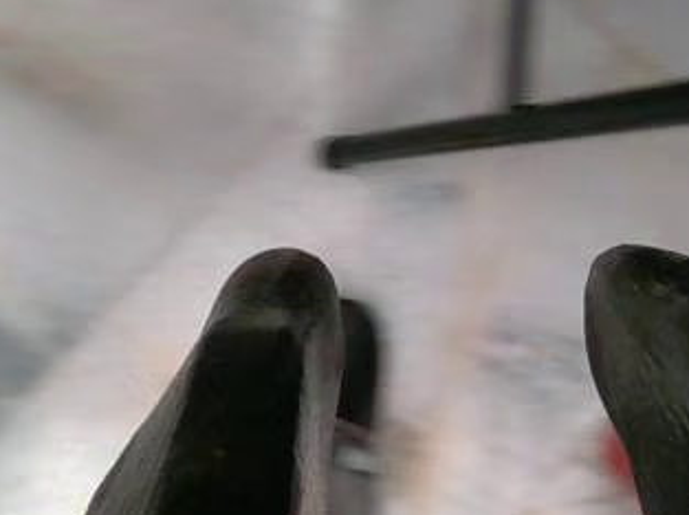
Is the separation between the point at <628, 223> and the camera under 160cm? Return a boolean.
True
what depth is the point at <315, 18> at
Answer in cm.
64.4cm.
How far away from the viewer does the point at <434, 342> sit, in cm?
65.0cm.
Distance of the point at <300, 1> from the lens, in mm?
644mm.
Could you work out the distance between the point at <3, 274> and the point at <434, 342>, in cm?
31.0cm.
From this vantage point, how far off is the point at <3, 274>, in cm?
63.4cm.
